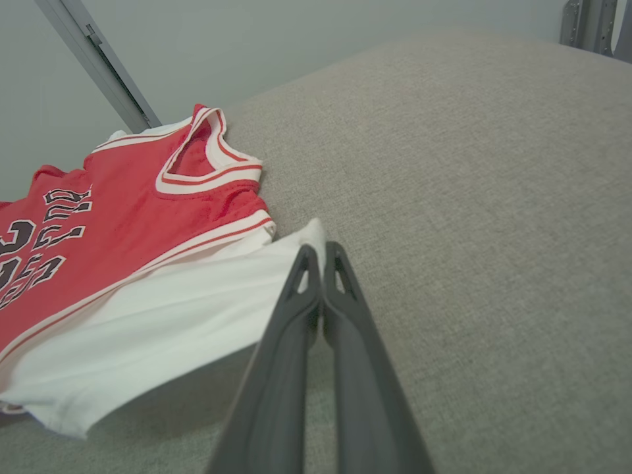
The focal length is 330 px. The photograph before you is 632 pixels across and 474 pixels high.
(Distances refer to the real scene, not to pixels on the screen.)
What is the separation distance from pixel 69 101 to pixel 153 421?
0.72 metres

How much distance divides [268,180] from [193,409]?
15.4 centimetres

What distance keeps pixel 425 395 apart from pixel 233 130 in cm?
29.8

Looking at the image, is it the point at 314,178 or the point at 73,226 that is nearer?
the point at 314,178

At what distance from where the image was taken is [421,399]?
0.393 ft

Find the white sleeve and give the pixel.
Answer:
(168, 329)

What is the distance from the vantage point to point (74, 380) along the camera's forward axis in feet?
0.41

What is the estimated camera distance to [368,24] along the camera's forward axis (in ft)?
2.13

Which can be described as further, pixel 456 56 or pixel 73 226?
pixel 456 56

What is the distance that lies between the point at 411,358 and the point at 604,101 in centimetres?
20.8

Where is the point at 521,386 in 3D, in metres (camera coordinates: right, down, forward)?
(0.073, 0.053, 0.112)

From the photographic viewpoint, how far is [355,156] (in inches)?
8.95

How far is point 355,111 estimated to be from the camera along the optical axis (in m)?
0.28

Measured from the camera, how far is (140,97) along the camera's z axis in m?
0.65

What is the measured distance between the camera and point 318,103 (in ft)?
1.04

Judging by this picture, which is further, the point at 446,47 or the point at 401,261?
the point at 446,47

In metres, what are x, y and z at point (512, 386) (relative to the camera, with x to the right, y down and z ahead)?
(0.070, 0.054, 0.112)

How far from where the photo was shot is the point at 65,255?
0.774 ft
